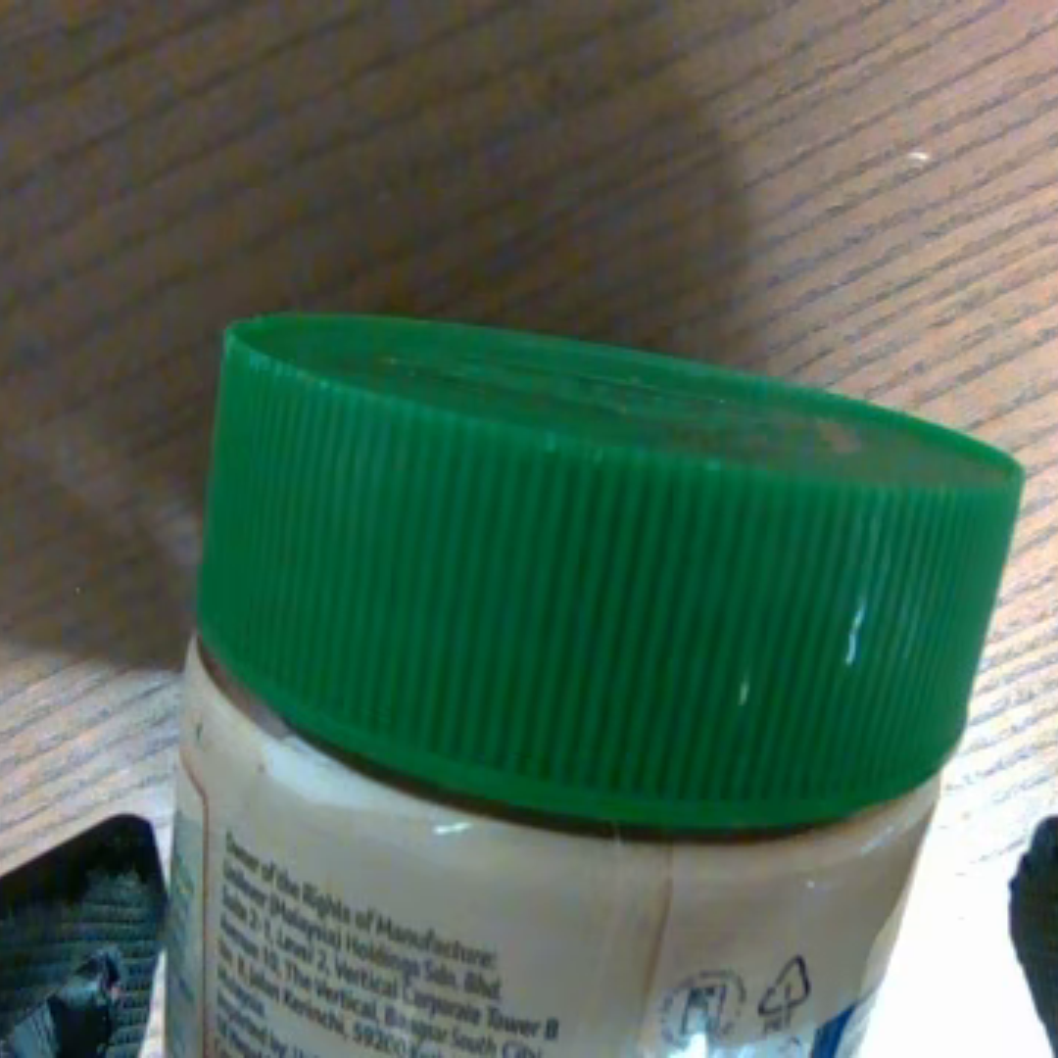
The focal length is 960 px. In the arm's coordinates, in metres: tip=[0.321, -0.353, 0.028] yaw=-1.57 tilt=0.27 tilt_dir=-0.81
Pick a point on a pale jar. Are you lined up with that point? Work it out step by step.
Pale jar: pixel (518, 912)
Spot straight below the gripper: (529, 719)
Gap right in the picture ≈ -0.009 m
Gap up in the picture ≈ 0.018 m, ignoring height (the point only appears below the landing spot because of the viewpoint)
Picture right, in the arm's axes = (cos(yaw), sin(yaw)) = (cos(-1.57), sin(-1.57)) = (0.001, -1.000)
Picture up, in the arm's axes = (-sin(yaw), cos(yaw)) = (1.000, 0.001)
Move = gap right · picture right + gap up · picture up = -0.009 · (0.001, -1.000) + 0.018 · (1.000, 0.001) = (0.018, 0.009) m
New position = tip + move = (0.321, -0.353) + (0.018, 0.009) = (0.339, -0.344) m
Distance to move = √(0.018² + 0.009²) = 0.02012 m
Lined up (within 0.02 m)? 0.02012 ≥ 0.02, so no
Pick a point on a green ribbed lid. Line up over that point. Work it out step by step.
Green ribbed lid: pixel (609, 574)
Spot straight below the gripper: (529, 719)
Gap right in the picture ≈ -0.004 m
Gap up in the picture ≈ 0.040 m
Picture right, in the arm's axes = (cos(yaw), sin(yaw)) = (cos(-1.57), sin(-1.57)) = (0.001, -1.000)
Picture up, in the arm's axes = (-sin(yaw), cos(yaw)) = (1.000, 0.001)
Move = gap right · picture right + gap up · picture up = -0.004 · (0.001, -1.000) + 0.040 · (1.000, 0.001) = (0.040, 0.004) m
New position = tip + move = (0.321, -0.353) + (0.040, 0.004) = (0.361, -0.349) m
Distance to move = √(0.040² + 0.004²) = 0.040 m
Lined up already (within 0.02 m)? 0.040 ≥ 0.02, so no
